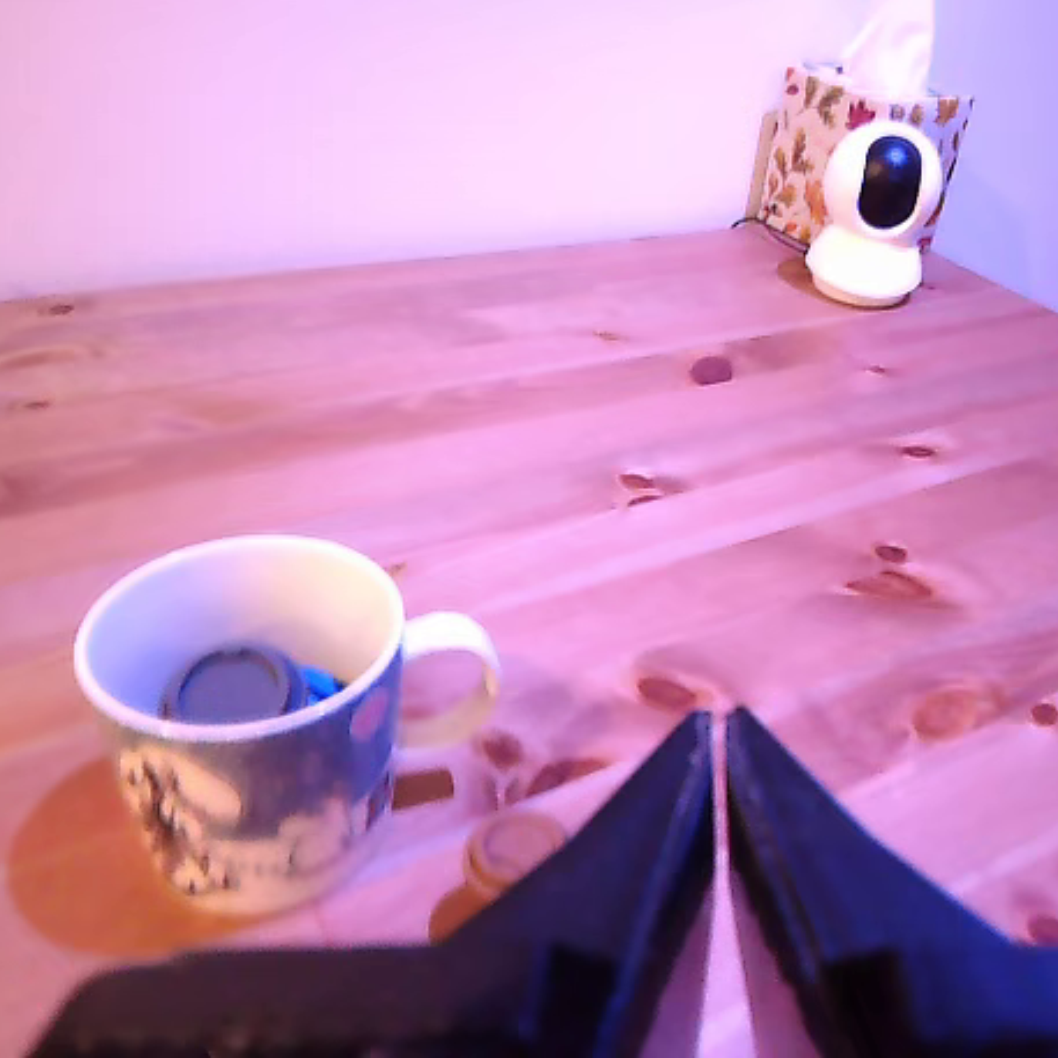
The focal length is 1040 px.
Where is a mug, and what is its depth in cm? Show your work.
Position in the image: (258, 813)
Endpoints: (123, 577), (385, 809)
Span in pixels = √((385 − 123)² + (809 − 577)²) = 350 px
True span ≈ 9.9 cm
Depth = focal length × true span / span in pixels = 1040 × 9.9 / 350 = 29.4 cm
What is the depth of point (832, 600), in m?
0.457
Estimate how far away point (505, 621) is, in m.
0.421
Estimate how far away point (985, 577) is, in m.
0.484
